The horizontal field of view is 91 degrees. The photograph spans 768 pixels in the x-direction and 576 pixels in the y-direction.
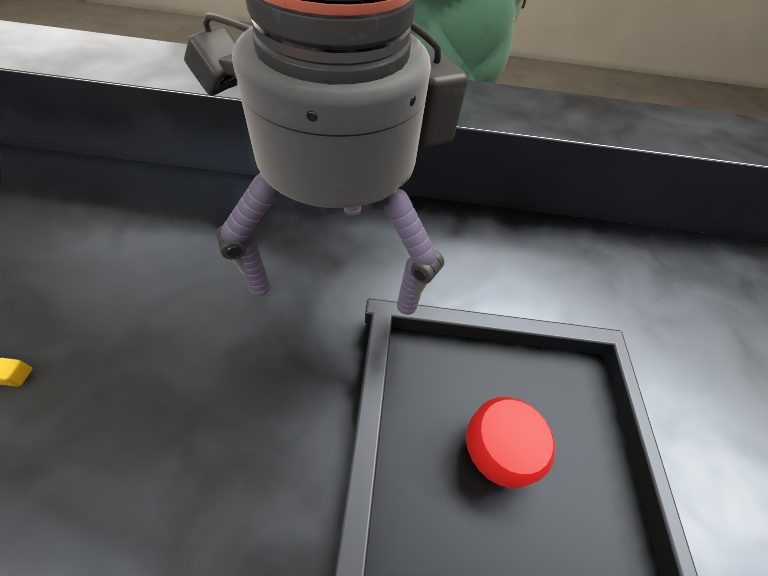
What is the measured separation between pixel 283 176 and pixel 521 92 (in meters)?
0.30

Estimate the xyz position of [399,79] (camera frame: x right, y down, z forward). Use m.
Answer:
(0.006, -0.080, 0.146)

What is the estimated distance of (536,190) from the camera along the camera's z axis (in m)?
0.37

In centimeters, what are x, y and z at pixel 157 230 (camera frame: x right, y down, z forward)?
(-20.0, -5.1, 33.5)

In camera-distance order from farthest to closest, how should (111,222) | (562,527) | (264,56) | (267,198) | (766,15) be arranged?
1. (766,15)
2. (111,222)
3. (562,527)
4. (267,198)
5. (264,56)

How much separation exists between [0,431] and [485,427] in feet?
0.96

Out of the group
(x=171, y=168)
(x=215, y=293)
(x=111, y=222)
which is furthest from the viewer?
(x=171, y=168)

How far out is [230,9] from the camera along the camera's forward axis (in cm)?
257.1

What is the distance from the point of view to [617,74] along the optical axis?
2.58m

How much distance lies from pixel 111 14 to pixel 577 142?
342.6cm

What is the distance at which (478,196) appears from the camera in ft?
1.24

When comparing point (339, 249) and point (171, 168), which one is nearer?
point (339, 249)

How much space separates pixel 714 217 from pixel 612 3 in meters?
2.81

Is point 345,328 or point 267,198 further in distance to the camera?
point 345,328

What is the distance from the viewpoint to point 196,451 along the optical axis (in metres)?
0.23

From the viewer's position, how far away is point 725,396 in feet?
0.92

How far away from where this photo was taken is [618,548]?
212mm

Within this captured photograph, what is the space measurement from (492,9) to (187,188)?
41.0 cm

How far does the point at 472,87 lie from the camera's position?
14.43 inches

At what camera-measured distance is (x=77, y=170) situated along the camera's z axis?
1.223 feet

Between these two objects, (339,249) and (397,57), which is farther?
(339,249)

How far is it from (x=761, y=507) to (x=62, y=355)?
18.48 inches

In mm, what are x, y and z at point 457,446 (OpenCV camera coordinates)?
(46, 100, 238)
